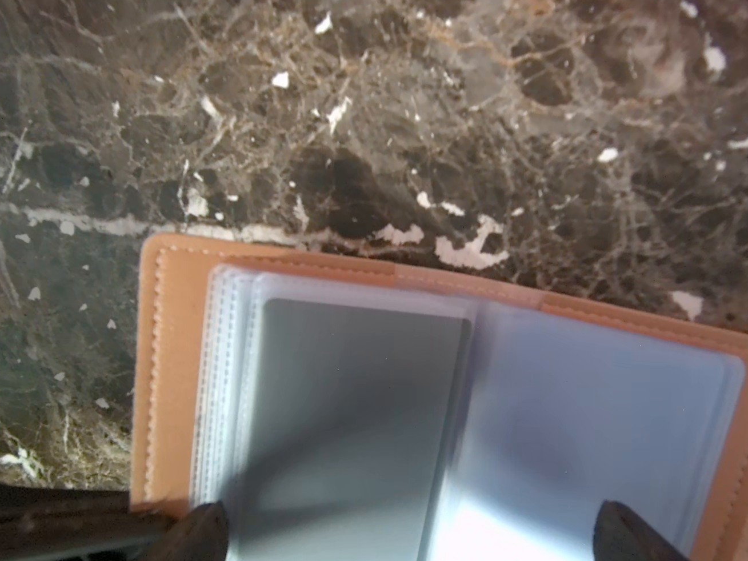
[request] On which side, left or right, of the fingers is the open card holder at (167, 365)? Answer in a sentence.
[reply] With respect to the fingers, the open card holder at (167, 365) is located on the left.
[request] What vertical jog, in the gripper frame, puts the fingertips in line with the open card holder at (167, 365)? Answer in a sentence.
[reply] The up/down offset of the open card holder at (167, 365) from the tool axis, in the end effector's frame, is 0.036 m up.
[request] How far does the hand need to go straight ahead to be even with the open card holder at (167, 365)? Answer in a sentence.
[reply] Ignoring sideways offset, the open card holder at (167, 365) is ahead of the fingertips along the gripper's pointing direction by 0.010 m.
